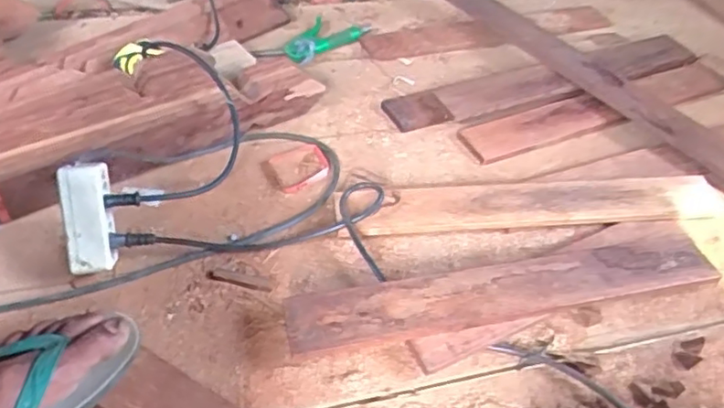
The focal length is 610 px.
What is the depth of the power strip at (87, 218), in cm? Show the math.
Opposite edges: (81, 164), (93, 273)
True size across the view ≈ 11.2 cm
Size in pixels = sqrt((93 - 81)^2 + (273 - 164)^2) = 110 px
Distance = focal length * true size / size in pixels = 610 * 11.2 / 110 = 62.1 cm
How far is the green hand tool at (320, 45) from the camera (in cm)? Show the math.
Opposite edges: (290, 59), (368, 25)
True size across the view ≈ 14.0 cm
Size in pixels = sqrt((368 - 290)^2 + (59 - 25)^2) = 85 px
Distance = focal length * true size / size in pixels = 610 * 14.0 / 85 = 100.5 cm
